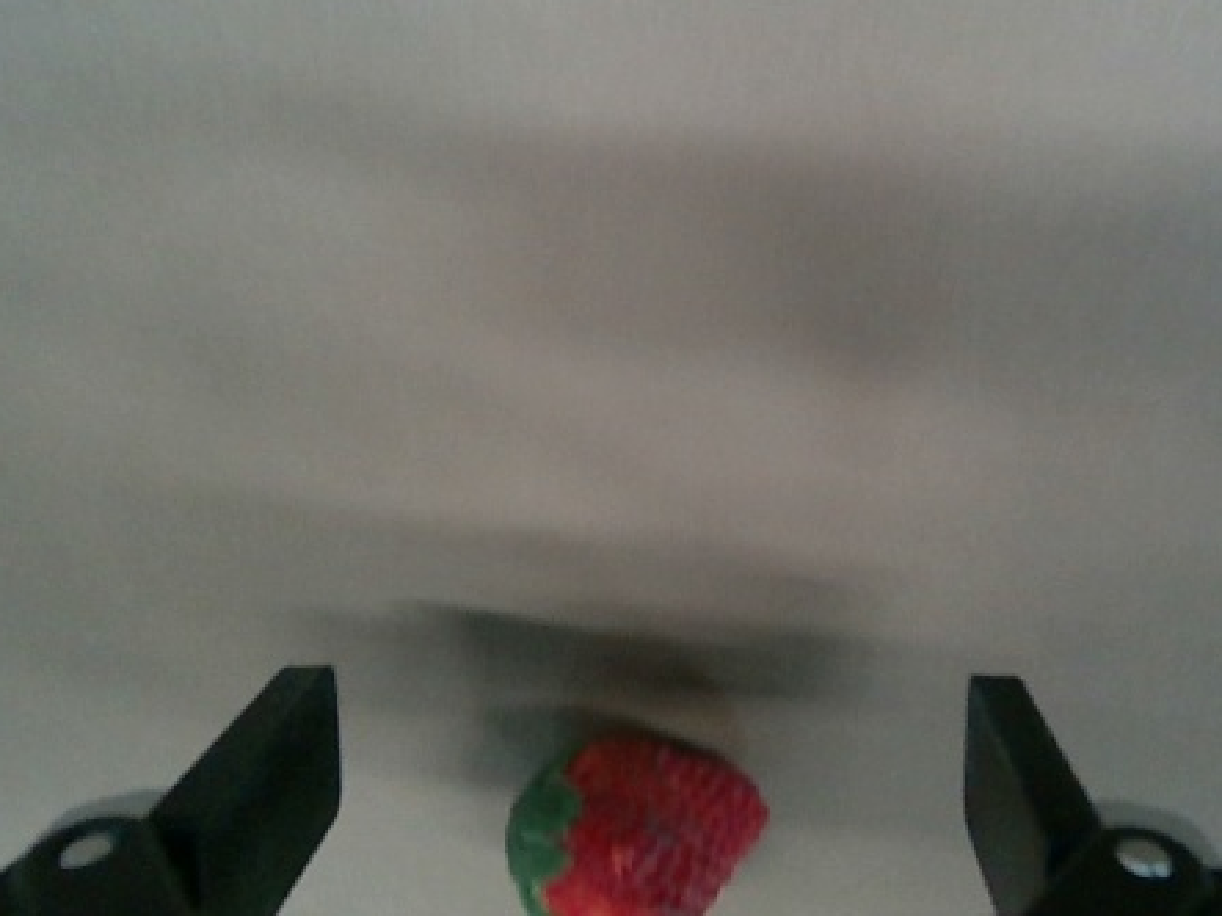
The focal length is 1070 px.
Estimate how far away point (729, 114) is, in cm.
14.6
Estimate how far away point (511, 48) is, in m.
0.144
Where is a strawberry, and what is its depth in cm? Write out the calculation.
Position in the image: (635, 826)
Edges: (535, 781), (705, 909)
Size in the image = √((705 − 535)² + (909 − 781)²) = 213 px
True size ≈ 3.1 cm
Distance = focal length × true size / size in the image = 1070 × 3.1 / 213 = 15.6 cm
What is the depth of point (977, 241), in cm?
15.0
